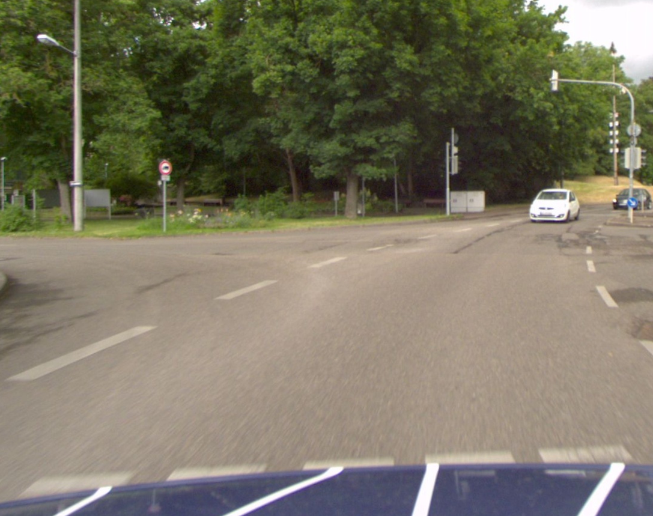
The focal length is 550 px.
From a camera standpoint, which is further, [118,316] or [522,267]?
[522,267]

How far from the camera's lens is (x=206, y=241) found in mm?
20765

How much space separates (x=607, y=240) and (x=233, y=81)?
23763 mm

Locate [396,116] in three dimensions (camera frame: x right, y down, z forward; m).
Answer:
(3.78, -7.30, 27.45)

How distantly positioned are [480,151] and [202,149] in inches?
739

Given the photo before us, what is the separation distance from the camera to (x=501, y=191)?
41.1 metres

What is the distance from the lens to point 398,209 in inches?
1525

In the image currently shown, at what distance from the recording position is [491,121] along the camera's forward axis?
34.1 meters

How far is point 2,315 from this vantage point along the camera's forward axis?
8.89 metres

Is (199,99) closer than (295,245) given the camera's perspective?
No

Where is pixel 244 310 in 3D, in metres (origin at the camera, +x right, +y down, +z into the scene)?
(-1.01, 0.69, 8.06)

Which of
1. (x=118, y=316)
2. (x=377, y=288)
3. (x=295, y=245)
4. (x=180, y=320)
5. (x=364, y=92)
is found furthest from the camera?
(x=364, y=92)

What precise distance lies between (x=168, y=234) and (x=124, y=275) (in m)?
12.3

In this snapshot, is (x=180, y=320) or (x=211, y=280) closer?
(x=180, y=320)

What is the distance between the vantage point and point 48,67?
27.8 meters

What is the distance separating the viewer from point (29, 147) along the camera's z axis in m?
31.8

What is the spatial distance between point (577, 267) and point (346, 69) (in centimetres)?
1421

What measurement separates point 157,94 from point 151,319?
27947mm

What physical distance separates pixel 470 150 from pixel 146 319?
1356 inches

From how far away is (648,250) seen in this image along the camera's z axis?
14.0m

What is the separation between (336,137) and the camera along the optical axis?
89.4 ft

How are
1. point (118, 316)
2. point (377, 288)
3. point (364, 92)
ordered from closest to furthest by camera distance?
point (118, 316) → point (377, 288) → point (364, 92)

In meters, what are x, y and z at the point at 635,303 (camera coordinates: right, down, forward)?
(4.65, 0.72, 7.56)
